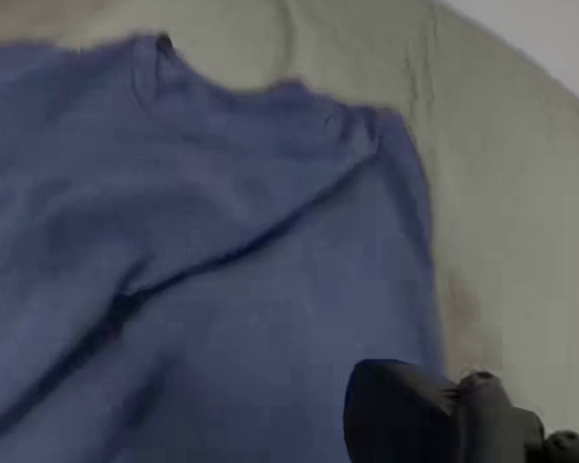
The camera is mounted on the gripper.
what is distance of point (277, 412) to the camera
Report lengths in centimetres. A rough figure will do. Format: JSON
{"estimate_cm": 16}

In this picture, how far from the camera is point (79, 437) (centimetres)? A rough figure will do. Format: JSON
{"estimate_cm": 12}

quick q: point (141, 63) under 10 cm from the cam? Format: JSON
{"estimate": false}

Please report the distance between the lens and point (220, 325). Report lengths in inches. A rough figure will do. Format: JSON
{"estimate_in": 7}

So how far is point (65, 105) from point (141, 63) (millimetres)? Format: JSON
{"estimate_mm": 76}

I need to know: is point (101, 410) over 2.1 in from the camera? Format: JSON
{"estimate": true}

